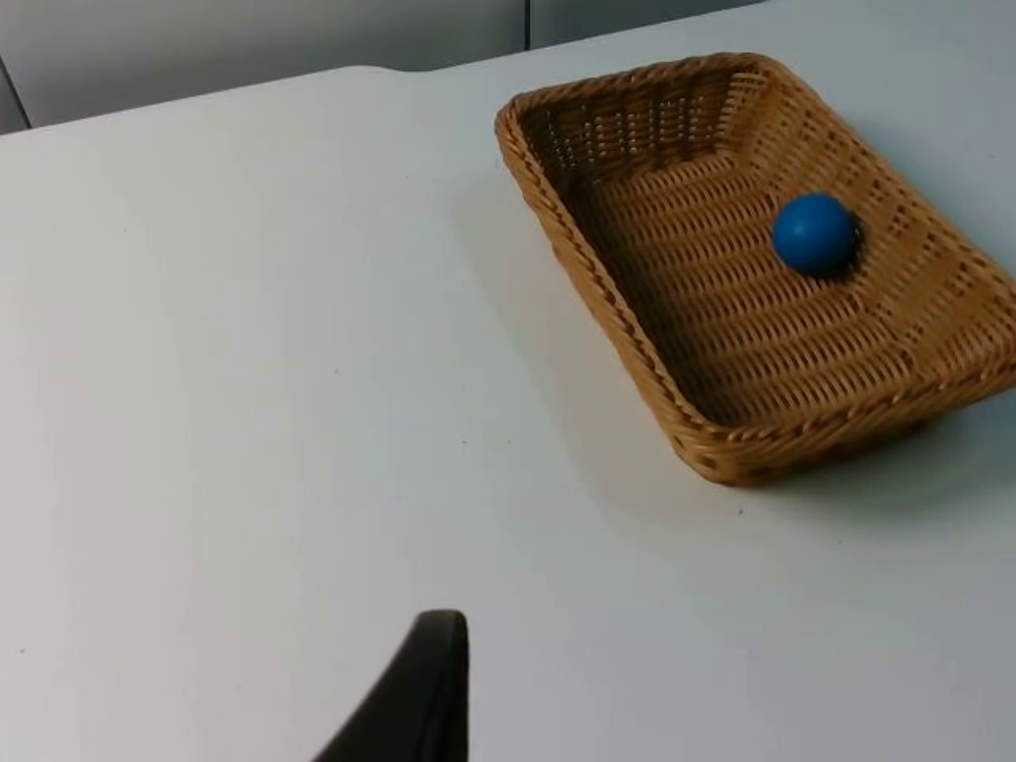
From the image, the width of the ball at (813, 234) is estimated at 5.3 cm.
From the viewpoint of this photo, the ball at (813, 234) is 56.2 cm away.
In camera coordinates, the basket at (596, 286) has a depth of 48.8 cm.
